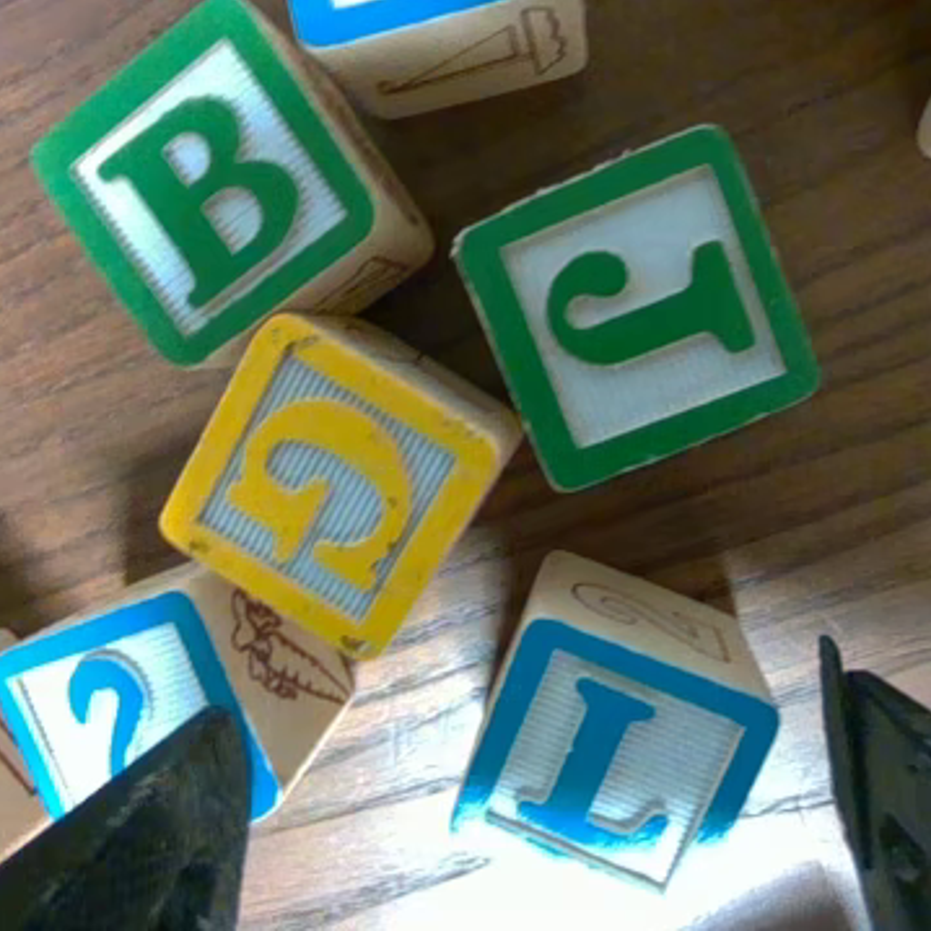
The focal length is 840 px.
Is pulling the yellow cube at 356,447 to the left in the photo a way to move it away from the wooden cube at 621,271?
Yes
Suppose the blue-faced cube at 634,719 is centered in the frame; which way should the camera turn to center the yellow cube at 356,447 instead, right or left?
Left
